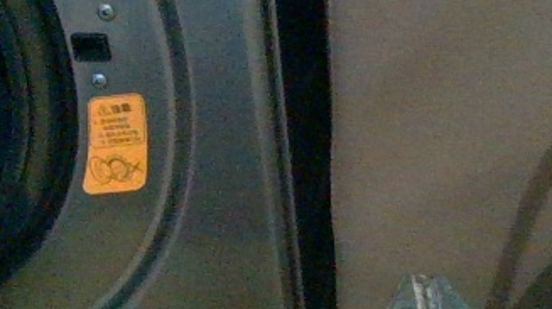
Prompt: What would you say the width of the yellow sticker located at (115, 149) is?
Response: 1.3 in

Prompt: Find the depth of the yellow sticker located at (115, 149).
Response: 14.6 in

